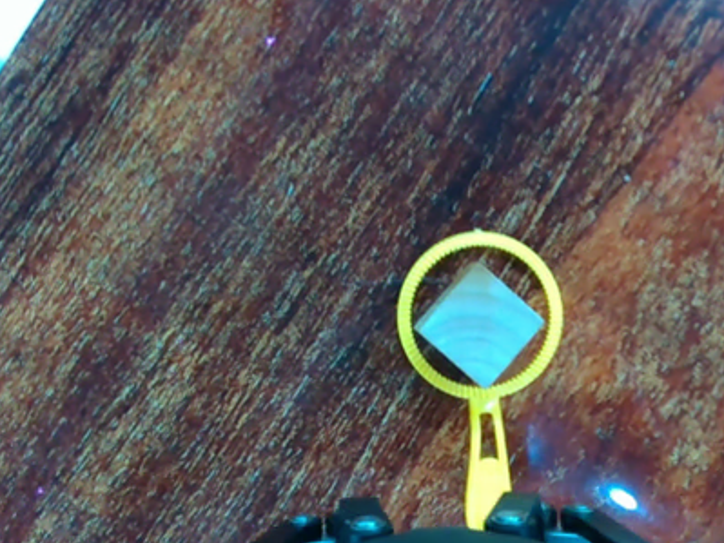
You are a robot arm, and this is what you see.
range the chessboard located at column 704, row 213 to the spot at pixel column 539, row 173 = not in frame
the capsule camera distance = not in view
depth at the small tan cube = 10.4 inches
